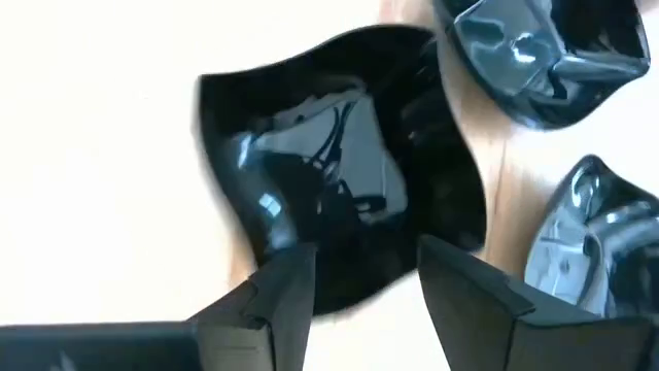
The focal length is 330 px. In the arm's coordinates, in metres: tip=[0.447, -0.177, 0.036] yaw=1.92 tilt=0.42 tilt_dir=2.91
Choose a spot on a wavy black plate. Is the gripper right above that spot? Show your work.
Wavy black plate: pixel (340, 196)
Where the gripper would land: (339, 234)
Gap right in the picture ≈ 0.000 m
Gap up in the picture ≈ 0.016 m
Picture right, in the arm's axes = (cos(yaw), sin(yaw)) = (cos(1.92), sin(1.92)) = (-0.342, 0.940)
Picture up, in the arm's axes = (-sin(yaw), cos(yaw)) = (-0.940, -0.342)
Move = gap right · picture right + gap up · picture up = 0.000 · (-0.342, 0.940) + 0.016 · (-0.940, -0.342) = (-0.015, -0.005) m
New position = tip + move = (0.447, -0.177) + (-0.015, -0.005) = (0.432, -0.182) m
Distance to move = √((-0.015)² + (-0.005)²) = 0.016 m
Lined up (within 0.02 m)? 0.016 < 0.02, so yes
